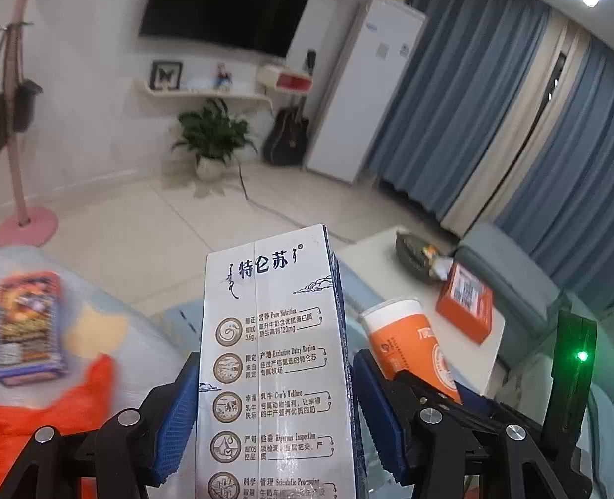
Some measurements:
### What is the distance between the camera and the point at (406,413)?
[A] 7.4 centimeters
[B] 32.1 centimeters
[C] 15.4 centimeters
A

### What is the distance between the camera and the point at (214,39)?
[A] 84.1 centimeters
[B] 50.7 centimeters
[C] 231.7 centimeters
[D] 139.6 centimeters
D

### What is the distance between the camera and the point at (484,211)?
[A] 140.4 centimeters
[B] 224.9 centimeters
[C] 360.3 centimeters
B

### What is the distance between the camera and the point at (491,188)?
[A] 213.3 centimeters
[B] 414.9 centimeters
A

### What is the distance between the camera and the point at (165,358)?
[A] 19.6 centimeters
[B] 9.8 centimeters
A

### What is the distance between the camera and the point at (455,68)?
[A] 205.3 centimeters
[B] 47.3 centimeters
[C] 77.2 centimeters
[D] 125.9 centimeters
A

